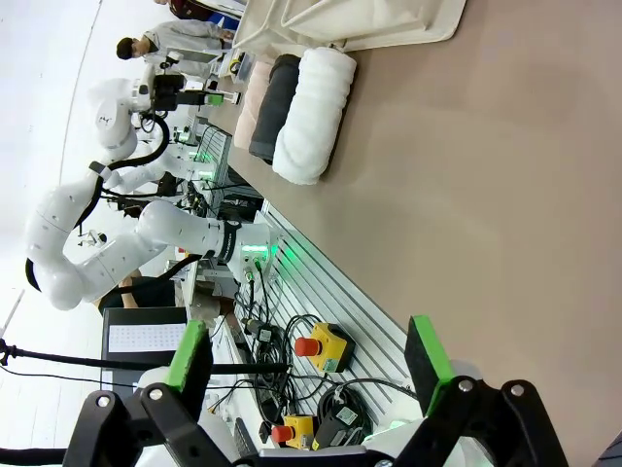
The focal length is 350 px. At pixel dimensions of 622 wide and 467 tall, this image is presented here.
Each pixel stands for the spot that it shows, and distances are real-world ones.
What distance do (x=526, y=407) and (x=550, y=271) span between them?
195 millimetres

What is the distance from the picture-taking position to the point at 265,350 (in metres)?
0.988

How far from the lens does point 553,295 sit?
0.227 meters

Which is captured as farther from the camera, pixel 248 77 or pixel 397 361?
pixel 248 77

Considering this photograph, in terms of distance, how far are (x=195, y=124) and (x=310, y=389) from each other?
3.626 metres

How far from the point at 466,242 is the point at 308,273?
1.901ft

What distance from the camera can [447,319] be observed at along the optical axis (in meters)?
0.316

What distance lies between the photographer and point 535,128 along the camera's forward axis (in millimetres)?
252

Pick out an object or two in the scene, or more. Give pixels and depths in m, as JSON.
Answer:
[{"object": "red stop button", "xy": [314, 346], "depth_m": 0.655}, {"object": "white towel", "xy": [316, 118], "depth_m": 0.494}]

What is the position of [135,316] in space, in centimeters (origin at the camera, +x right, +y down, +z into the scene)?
(-70.7, 29.6, 126.8)

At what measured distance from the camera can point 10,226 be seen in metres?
4.002

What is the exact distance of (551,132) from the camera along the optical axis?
0.237m

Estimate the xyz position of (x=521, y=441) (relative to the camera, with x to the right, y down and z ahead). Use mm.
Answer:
(57, 55, 75)

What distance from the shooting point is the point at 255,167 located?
86.5cm

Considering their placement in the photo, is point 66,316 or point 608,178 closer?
point 608,178

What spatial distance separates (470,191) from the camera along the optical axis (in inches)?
12.26

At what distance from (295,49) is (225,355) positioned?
42.31 inches

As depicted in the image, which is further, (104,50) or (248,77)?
(104,50)
